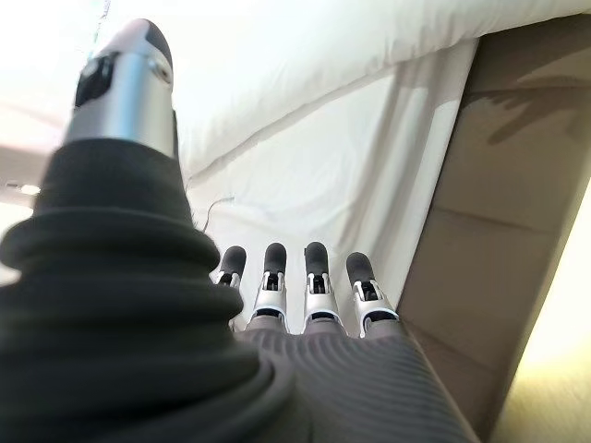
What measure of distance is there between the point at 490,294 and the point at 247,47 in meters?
0.68

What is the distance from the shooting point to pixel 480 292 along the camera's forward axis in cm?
42.2

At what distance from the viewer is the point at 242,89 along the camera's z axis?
2.184 ft

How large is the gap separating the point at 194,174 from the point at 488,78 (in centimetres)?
85.5

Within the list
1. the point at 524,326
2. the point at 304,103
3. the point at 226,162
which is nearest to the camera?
the point at 524,326

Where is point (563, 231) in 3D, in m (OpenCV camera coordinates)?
(0.373, 0.034, 0.385)

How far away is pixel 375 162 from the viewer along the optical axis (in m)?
0.47

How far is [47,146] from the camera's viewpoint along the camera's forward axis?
104.21 inches

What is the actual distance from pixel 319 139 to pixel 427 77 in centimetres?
19.3

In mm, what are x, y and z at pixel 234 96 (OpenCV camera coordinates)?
(-101, -260, 696)

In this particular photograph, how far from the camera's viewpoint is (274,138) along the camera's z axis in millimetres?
691

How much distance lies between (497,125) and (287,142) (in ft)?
1.20

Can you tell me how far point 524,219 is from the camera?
410mm

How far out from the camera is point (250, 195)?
71.3 centimetres

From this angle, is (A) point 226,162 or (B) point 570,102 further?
(A) point 226,162

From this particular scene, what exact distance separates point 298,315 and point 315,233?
0.447 feet

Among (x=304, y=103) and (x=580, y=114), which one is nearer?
(x=580, y=114)

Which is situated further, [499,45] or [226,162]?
[226,162]

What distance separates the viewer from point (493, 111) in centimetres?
46.6

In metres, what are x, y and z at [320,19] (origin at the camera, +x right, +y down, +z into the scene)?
(0.076, -0.315, 0.502)

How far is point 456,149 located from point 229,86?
522 mm

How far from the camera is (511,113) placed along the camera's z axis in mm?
450

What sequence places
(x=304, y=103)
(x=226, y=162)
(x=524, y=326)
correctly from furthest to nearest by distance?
(x=226, y=162), (x=304, y=103), (x=524, y=326)
